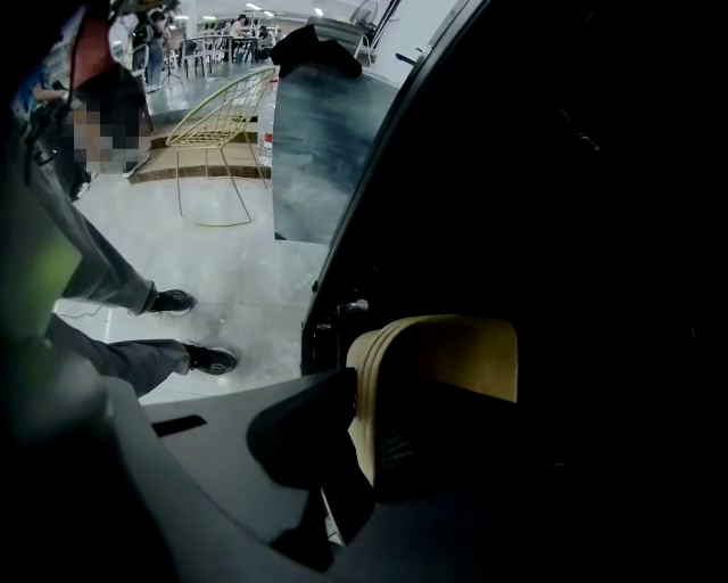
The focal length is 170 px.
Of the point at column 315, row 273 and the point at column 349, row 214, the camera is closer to the point at column 349, row 214.
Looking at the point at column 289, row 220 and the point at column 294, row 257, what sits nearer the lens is the point at column 289, row 220.
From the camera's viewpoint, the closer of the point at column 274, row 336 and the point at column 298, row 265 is the point at column 274, row 336.
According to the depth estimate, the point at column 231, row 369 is 0.591 m from the camera.
